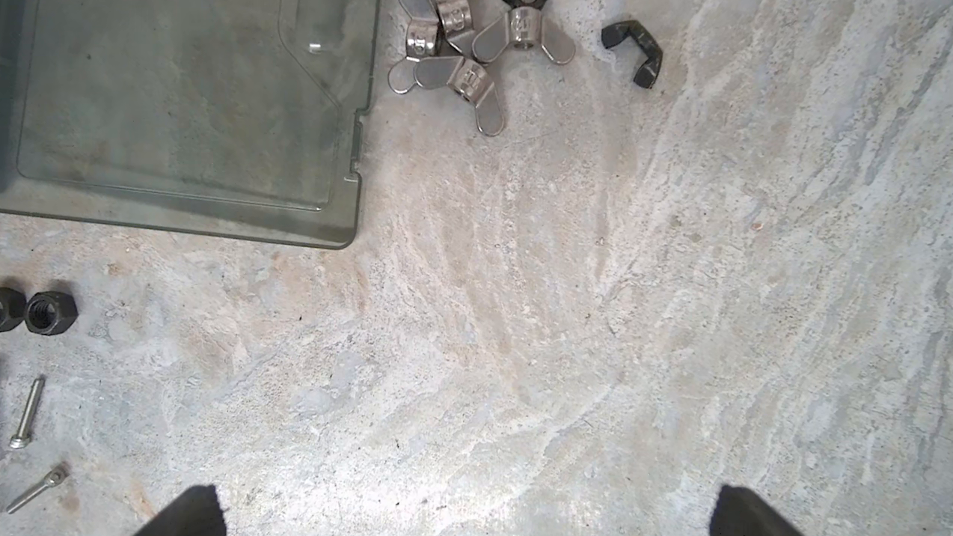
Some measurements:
Suppose the black nut at (51,311) gets flicked horizontally so it crosses the whole picture before leaving. Does it go left or right?
Right

If the gripper's shell got scuffed by the thin screw at (37,388), which side, left or right in the camera's view, would the scuff most likely be on?
Left

After a pan to centre the thin screw at (37,388) that stops halfway, on which side of centre does the thin screw at (37,388) remain, right or left?
Left

